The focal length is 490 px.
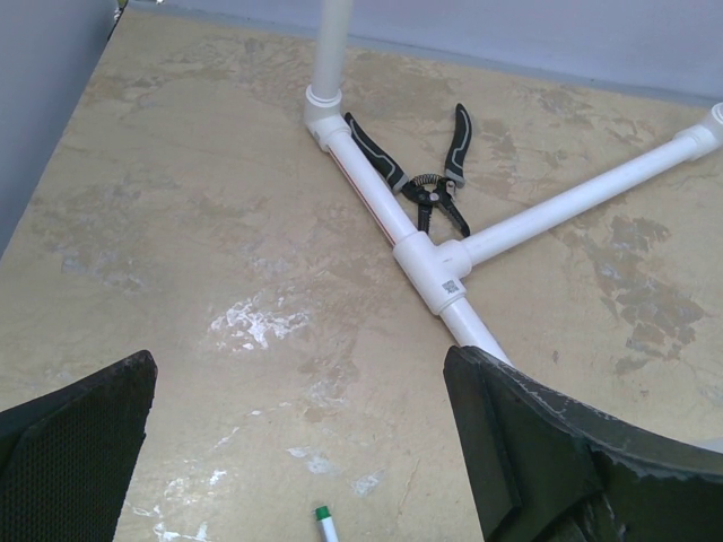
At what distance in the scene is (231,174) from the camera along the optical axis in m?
0.455

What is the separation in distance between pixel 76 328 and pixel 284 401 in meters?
0.176

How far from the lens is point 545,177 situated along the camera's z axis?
503 millimetres

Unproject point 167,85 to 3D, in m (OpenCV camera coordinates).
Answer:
(-0.202, -0.193, 0.492)

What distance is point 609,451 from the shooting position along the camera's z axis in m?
0.071

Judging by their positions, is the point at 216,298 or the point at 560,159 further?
the point at 560,159

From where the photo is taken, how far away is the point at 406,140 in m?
0.500

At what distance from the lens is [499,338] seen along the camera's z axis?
419 millimetres

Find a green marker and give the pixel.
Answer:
[327, 522]

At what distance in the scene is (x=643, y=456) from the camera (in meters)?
0.070

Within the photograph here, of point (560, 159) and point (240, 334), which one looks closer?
point (240, 334)

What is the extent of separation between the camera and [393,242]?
426 millimetres

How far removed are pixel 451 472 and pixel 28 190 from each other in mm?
446

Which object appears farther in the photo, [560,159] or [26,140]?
[560,159]

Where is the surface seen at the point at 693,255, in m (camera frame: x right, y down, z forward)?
(0.321, -0.015, 0.486)

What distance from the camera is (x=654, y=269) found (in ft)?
1.548

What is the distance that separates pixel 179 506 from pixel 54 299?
193mm

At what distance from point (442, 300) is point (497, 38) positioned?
0.354 meters
